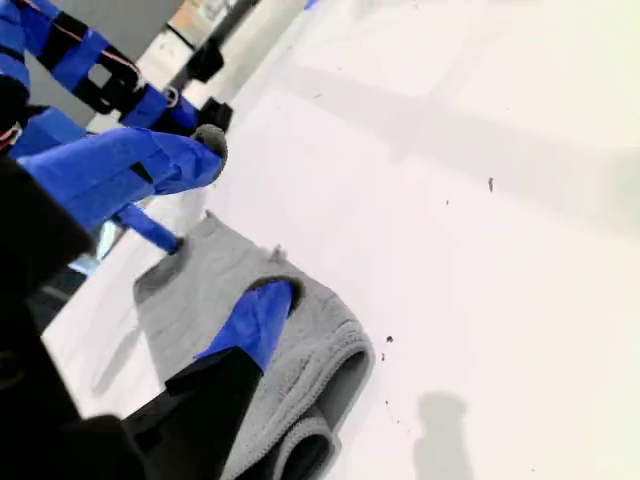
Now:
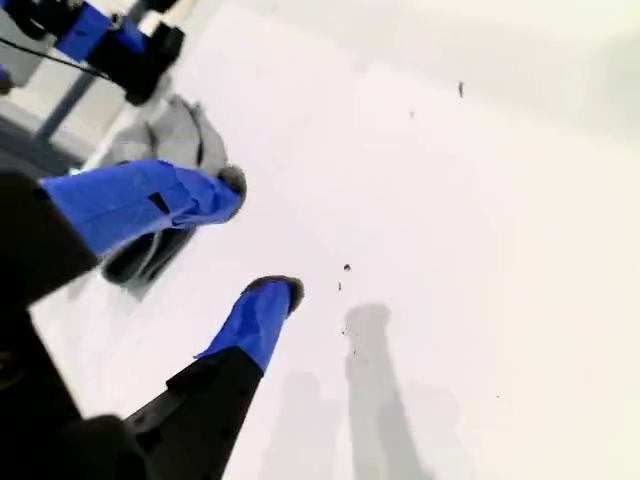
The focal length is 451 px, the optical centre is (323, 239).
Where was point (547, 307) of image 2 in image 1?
[579, 383]
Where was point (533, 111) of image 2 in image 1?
[557, 208]
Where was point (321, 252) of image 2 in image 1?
[363, 323]
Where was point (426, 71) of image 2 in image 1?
[458, 166]
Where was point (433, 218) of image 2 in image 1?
[470, 297]
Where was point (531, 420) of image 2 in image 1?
out of view
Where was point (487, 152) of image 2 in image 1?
[517, 241]
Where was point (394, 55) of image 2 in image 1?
[427, 150]
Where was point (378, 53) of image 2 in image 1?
[413, 147]
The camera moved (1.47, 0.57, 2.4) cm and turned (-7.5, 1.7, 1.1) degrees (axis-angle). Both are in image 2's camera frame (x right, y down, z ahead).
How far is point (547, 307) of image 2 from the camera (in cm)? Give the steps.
Match in image 1: (579, 383)
Lens distortion: small
Corrected for the turn = (579, 383) rotated by (7.5, -1.7, -1.1) degrees = (556, 314)
Disparity in x = 556 - 547 = 9 px, too small to triangulate
Depth by eye ≈ 12.6 cm
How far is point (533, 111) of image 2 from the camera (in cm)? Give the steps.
Match in image 1: (557, 208)
Lens distortion: small
Corrected for the turn = (557, 208) rotated by (7.5, -1.7, -1.1) degrees = (543, 144)
Disparity in y = 144 - 111 = 33 px
Pixels from centre = 144 - 239 = -95 px
Depth = (focal length * move down - pixels from centre * move ahead) / disparity = (451 * 0.57 - (-95) * 2.4) / 33 = (257.07 - (-228)) / 33 = 485.07 / 33 = 14.7 cm
